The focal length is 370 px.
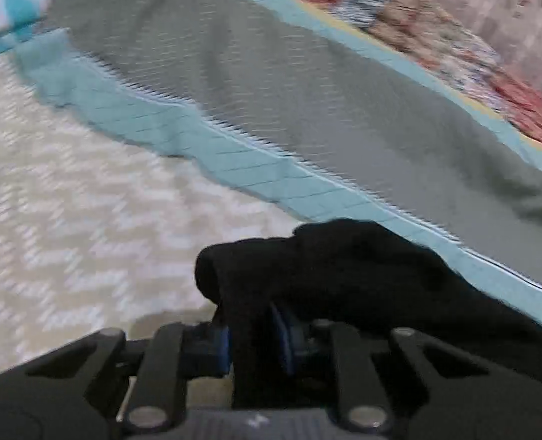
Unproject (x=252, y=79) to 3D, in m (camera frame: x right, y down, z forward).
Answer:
(-0.023, -0.176, 0.445)

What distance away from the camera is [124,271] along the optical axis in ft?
0.780

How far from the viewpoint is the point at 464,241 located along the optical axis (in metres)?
0.421

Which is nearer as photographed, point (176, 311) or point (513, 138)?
point (176, 311)

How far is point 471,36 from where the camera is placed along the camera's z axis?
30.01 inches

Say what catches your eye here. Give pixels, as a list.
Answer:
- black pants [373,276]

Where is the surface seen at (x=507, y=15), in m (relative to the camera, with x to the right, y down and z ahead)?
(0.779, -0.665, 0.903)

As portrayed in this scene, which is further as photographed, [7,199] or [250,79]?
[250,79]

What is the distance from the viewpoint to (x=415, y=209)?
42.4 cm

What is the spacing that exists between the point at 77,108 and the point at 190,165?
5.67 inches

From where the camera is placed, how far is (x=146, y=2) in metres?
0.420

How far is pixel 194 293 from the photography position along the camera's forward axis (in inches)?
9.60

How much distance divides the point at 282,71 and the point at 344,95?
0.090 meters

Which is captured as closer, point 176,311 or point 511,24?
point 176,311

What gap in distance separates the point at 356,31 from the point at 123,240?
496 millimetres

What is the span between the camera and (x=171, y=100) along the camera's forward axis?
0.392 metres

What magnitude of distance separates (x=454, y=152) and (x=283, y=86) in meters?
0.267

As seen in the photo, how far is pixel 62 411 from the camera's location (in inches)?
2.15
